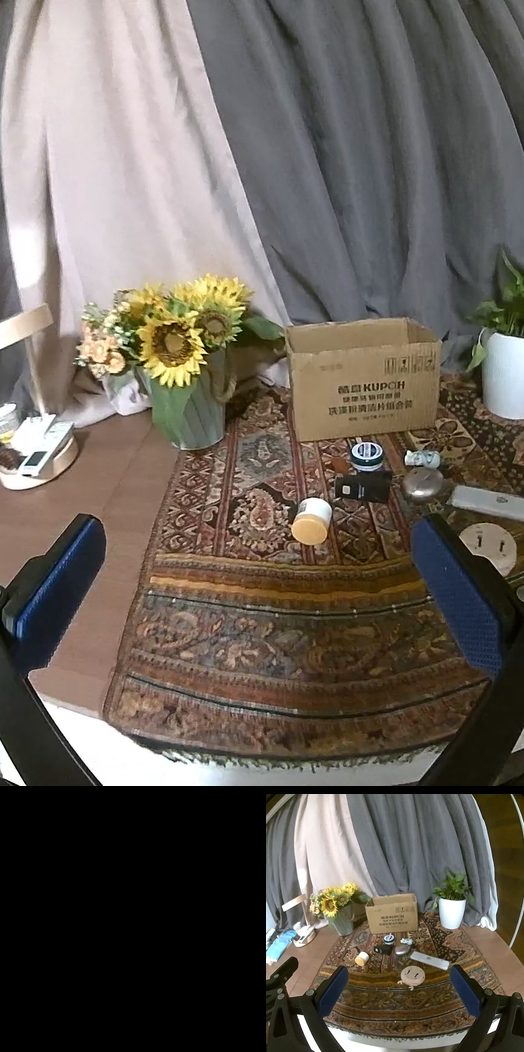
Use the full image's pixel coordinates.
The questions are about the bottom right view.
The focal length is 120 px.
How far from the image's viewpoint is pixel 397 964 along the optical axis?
403 mm

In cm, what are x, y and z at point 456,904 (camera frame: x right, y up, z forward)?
(26.1, 8.2, 48.0)

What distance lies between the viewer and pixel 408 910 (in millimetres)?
524

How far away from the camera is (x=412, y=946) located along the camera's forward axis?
0.481 metres

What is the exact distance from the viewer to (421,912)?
0.717 meters

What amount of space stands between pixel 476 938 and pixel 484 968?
186 millimetres

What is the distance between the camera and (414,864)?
533 millimetres

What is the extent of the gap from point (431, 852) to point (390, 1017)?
0.714 m

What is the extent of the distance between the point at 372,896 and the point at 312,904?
1.112 ft

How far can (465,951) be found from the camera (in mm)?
404

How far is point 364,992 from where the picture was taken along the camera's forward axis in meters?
0.312

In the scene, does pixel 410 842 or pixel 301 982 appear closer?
pixel 301 982

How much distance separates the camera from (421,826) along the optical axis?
46.9 cm

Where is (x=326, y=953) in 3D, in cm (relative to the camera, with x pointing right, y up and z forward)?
(-32.8, -14.1, 50.2)

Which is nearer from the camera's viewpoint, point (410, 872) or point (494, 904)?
point (494, 904)

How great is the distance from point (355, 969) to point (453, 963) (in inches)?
13.57

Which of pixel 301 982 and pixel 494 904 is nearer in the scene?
pixel 301 982
